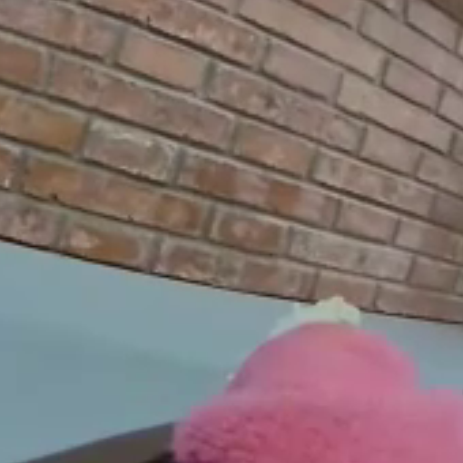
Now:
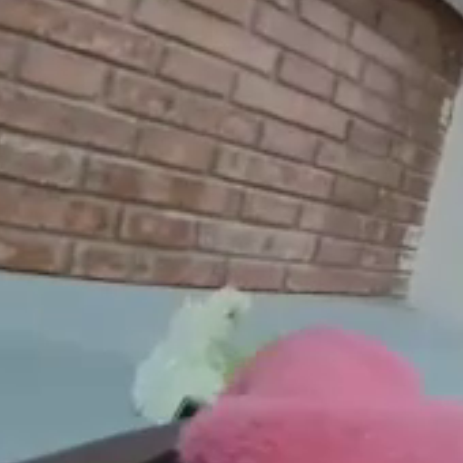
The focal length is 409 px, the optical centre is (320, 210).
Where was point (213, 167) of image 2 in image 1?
[311, 172]
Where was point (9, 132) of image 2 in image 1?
[102, 117]
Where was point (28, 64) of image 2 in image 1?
[126, 49]
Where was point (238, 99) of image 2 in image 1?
[341, 102]
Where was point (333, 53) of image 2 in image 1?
[440, 61]
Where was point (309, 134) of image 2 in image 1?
[411, 145]
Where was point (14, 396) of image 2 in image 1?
[79, 398]
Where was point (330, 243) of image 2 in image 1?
[426, 264]
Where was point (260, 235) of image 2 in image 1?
[353, 248]
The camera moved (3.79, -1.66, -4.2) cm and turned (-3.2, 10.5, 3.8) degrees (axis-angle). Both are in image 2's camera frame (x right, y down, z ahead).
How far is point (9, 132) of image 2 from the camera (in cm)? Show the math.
In image 1: (102, 117)
Lens distortion: too large to triangulate
Estimated depth ≈ 42.6 cm
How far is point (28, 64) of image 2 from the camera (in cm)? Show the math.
In image 1: (126, 49)
Lens distortion: too large to triangulate
Estimated depth ≈ 42.3 cm
